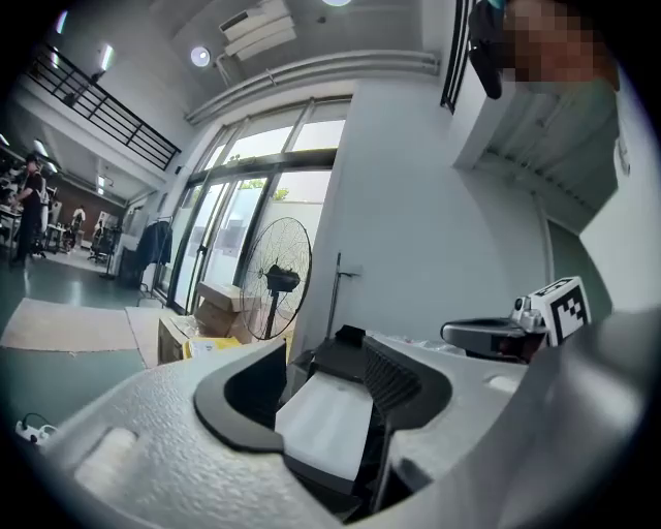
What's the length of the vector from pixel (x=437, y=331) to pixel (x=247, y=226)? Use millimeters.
2435
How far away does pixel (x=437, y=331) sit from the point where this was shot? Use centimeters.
94.8
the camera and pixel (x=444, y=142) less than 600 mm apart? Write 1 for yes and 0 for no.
0
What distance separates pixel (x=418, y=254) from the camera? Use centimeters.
109.6
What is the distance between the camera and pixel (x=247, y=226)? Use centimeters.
203.6
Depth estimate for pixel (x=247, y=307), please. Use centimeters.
129.7
